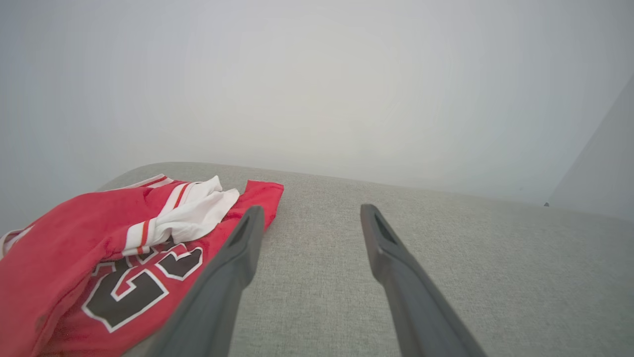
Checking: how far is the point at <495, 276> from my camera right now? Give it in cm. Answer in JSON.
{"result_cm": 27.2}

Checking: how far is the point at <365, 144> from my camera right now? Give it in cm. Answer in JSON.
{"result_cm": 60.9}

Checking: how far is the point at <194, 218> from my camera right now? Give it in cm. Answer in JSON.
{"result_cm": 24.2}

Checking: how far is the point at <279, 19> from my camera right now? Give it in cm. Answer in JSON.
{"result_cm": 48.0}

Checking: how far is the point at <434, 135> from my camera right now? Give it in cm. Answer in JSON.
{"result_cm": 59.2}

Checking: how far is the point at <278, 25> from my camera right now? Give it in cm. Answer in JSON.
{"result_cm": 48.6}

